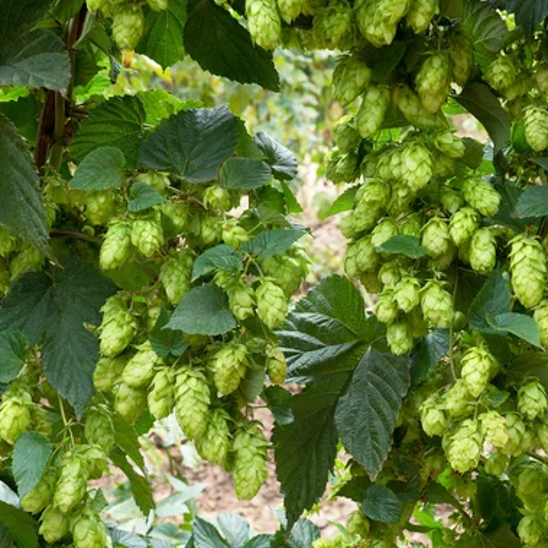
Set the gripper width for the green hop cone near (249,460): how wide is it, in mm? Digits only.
20
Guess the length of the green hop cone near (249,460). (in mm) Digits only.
44
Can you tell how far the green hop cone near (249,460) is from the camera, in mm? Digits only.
856
